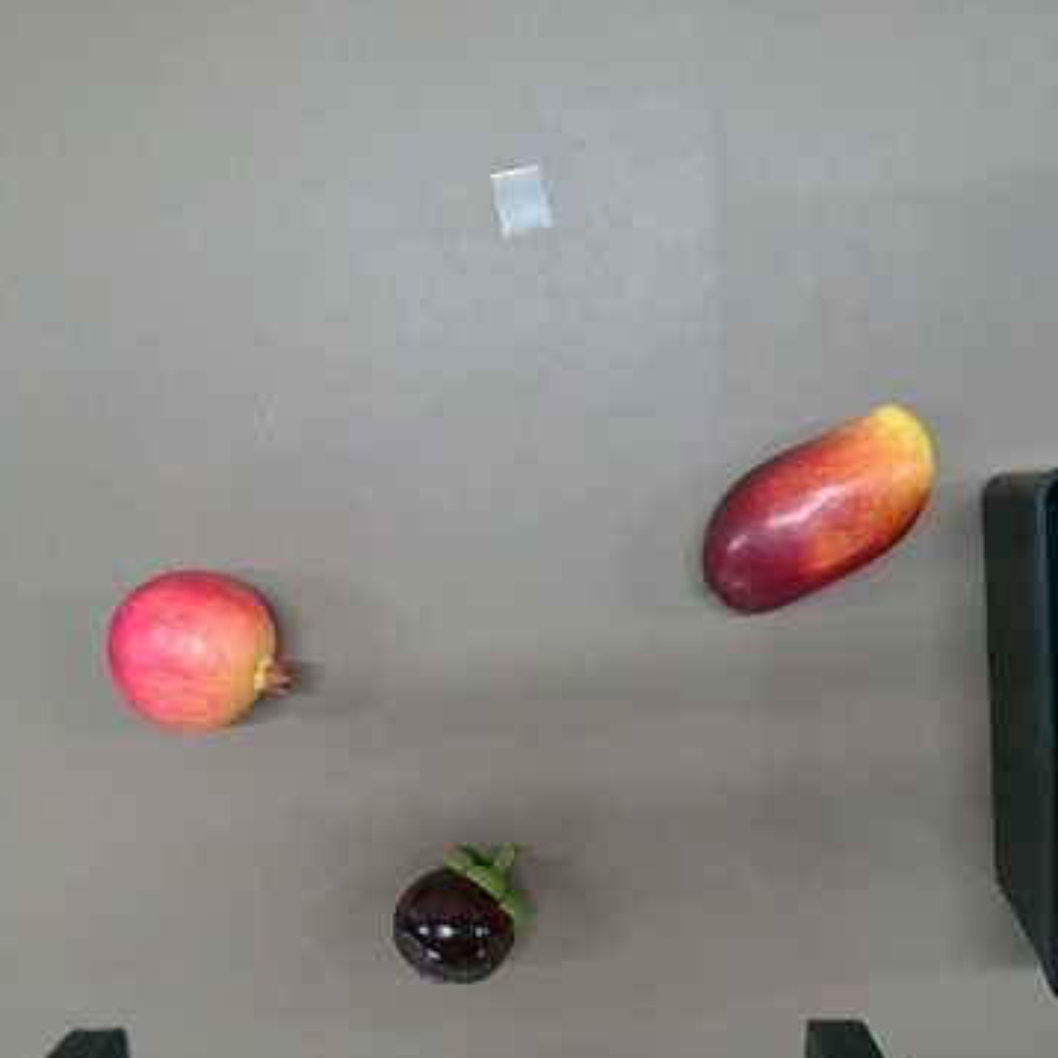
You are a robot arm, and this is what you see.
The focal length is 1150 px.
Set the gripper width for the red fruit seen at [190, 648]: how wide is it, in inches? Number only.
3.1
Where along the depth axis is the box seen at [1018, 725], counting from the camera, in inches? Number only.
20.7
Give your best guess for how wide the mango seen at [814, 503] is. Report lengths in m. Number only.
0.061
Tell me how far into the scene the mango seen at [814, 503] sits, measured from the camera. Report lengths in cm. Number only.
50.8
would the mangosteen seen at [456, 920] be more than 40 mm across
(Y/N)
Y.
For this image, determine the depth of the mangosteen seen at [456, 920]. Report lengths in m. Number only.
0.562
